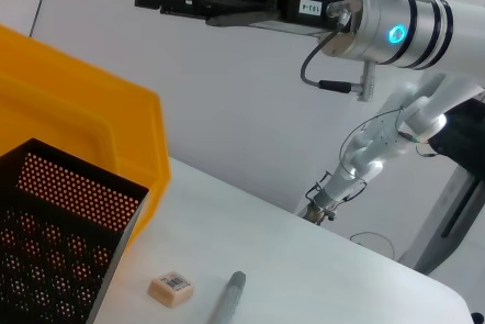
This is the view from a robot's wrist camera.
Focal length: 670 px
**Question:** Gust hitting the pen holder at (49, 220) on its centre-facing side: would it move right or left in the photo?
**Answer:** left

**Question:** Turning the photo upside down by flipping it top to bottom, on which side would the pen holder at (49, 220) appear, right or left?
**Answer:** left

